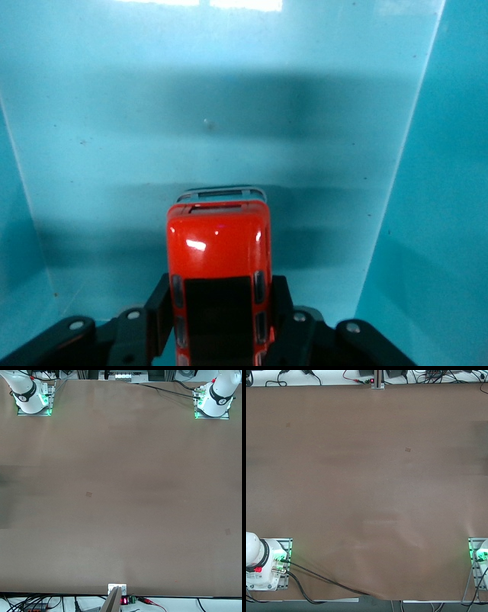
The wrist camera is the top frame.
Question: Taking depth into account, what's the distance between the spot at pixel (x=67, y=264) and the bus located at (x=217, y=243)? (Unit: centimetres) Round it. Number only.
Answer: 13

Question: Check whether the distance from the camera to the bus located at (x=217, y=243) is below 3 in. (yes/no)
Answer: No.

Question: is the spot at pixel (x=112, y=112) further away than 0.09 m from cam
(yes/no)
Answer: Yes.

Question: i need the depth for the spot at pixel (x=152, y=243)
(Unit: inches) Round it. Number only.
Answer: 7

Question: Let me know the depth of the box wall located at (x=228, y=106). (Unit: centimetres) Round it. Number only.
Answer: 15

